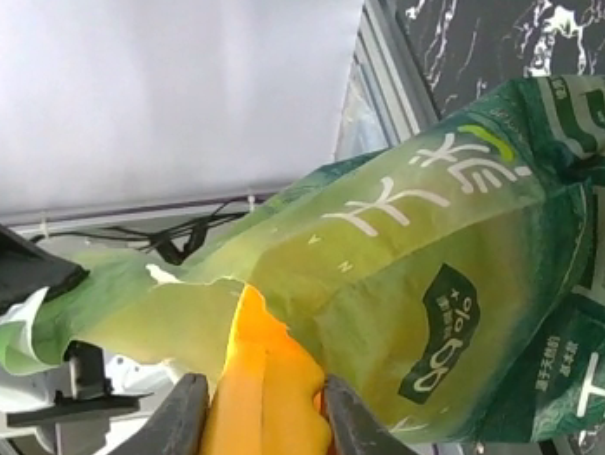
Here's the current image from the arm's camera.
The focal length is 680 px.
The surface at x=576, y=66 appears at a camera distance of 0.375 meters.
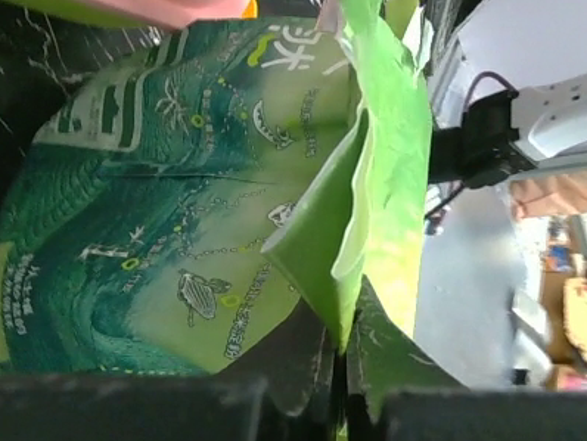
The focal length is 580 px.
The surface at x=16, y=210 appears at a camera distance of 0.246 meters.
